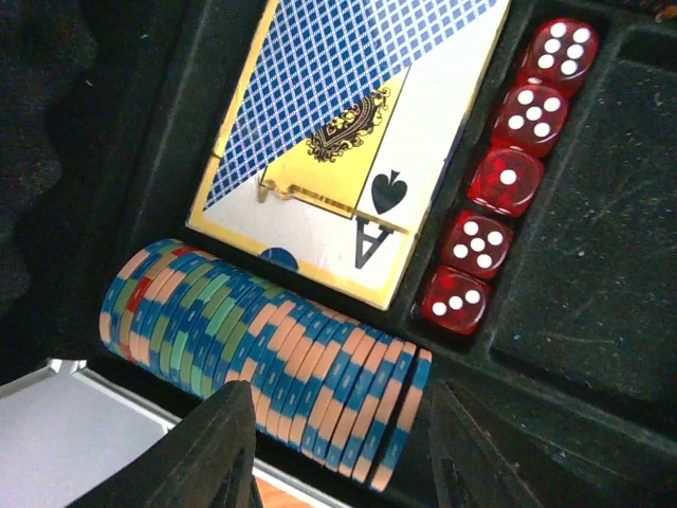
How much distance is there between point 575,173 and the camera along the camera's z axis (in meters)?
0.120

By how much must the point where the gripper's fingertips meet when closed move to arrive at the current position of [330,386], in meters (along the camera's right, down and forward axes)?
(-0.002, -0.002, 0.007)

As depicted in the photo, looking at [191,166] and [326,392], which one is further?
[191,166]

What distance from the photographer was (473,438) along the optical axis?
6.8cm

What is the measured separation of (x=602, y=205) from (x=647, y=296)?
0.029 meters

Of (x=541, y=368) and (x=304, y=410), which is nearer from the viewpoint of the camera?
(x=304, y=410)

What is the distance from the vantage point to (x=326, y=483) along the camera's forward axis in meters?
0.116

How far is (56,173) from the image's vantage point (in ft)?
0.380

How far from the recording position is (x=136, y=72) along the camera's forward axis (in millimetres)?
116

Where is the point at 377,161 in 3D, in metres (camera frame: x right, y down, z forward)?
(0.011, -0.025, 0.111)

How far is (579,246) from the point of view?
12.0cm

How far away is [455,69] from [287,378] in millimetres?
90

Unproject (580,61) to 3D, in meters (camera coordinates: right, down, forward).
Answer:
(0.064, -0.051, 0.107)

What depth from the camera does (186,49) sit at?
117 mm

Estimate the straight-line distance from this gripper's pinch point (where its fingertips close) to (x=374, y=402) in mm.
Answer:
10

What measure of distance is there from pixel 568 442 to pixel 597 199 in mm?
71

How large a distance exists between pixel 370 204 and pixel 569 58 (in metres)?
0.064

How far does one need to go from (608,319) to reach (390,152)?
3.15 inches

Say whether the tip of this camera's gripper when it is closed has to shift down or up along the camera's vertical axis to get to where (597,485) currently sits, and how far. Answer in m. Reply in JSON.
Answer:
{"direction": "down", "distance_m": 0.033}

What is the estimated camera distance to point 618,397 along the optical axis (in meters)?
0.119

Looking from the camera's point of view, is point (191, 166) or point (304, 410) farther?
point (191, 166)

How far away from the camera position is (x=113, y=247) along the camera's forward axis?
122 millimetres

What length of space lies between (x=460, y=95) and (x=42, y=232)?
122 mm

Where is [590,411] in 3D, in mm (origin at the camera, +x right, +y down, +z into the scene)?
(68, 41, 109)

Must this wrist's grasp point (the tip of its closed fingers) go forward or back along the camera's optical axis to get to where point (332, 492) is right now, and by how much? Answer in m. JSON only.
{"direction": "forward", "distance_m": 0.020}
